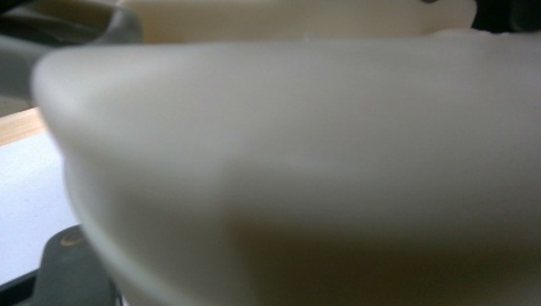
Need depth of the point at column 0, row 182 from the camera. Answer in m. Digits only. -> 0.17
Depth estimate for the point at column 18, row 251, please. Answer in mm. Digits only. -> 136
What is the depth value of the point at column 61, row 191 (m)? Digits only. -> 0.17
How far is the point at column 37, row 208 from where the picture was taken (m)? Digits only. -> 0.16
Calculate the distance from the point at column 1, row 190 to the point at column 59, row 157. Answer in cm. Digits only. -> 4
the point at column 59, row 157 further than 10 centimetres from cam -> Yes.
